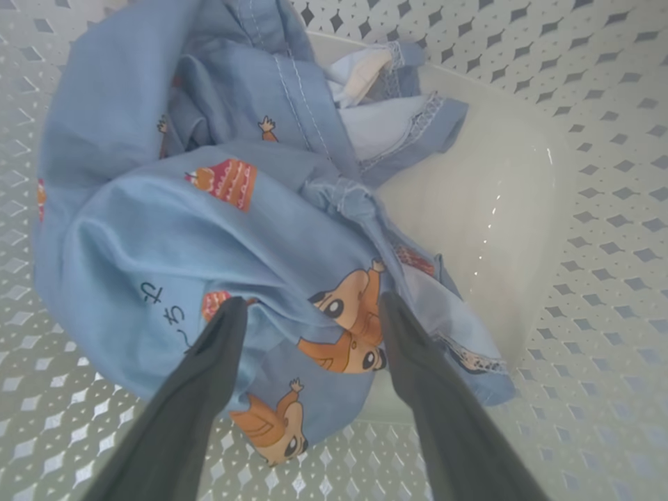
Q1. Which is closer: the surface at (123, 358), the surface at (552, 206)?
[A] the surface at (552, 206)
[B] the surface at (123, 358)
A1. B

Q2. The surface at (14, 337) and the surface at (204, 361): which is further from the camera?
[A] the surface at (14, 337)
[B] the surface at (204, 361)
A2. A

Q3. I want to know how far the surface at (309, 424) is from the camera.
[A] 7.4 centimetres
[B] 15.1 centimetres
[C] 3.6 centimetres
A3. B

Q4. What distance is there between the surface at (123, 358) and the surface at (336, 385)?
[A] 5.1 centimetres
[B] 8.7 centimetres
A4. B

